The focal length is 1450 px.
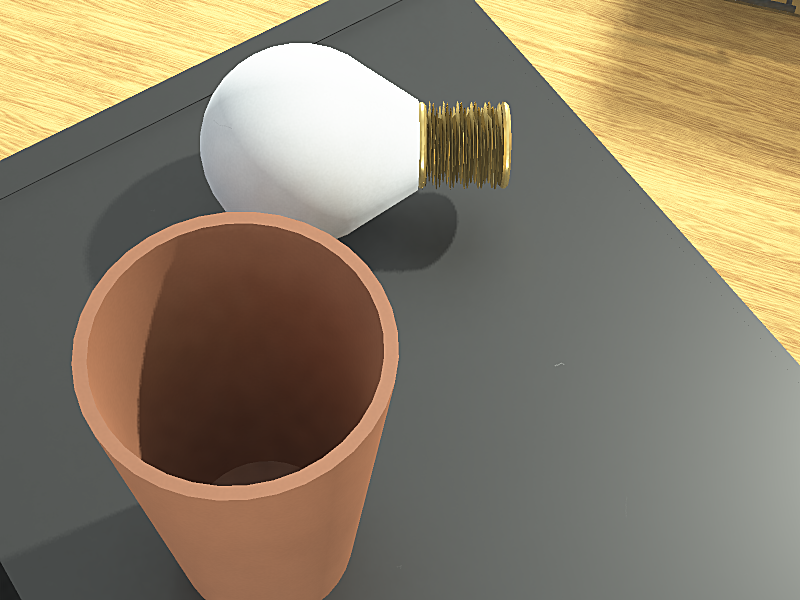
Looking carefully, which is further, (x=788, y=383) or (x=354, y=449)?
(x=788, y=383)

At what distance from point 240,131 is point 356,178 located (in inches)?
1.34

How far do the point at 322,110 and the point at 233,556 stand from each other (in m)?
0.13

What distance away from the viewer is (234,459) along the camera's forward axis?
1.290 feet

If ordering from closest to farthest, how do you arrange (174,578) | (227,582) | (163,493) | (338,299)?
(163,493) < (338,299) < (227,582) < (174,578)

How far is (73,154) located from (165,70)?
162.6cm

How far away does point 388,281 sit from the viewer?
43.2 centimetres

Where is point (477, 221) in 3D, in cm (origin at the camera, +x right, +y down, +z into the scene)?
(2.4, -2.4, 44.3)

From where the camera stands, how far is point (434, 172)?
1.373 ft

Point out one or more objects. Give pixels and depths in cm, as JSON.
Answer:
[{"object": "bulb", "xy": [338, 140], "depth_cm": 39.4}]

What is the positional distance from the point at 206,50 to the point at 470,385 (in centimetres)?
170.9

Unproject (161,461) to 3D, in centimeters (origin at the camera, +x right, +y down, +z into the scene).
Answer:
(-5.9, 4.0, 35.7)

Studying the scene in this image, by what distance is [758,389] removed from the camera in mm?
417

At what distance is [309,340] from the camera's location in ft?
1.13

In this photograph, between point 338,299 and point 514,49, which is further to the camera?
point 514,49

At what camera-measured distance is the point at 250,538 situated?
306 millimetres

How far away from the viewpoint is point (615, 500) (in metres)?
0.40

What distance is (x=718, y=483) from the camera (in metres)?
0.40
